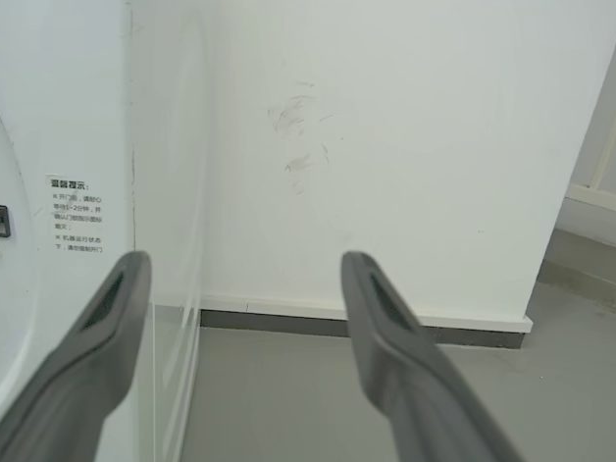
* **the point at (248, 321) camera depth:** 1054 millimeters.
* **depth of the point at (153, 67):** 311 millimeters.
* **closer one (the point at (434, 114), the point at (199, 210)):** The point at (199, 210).
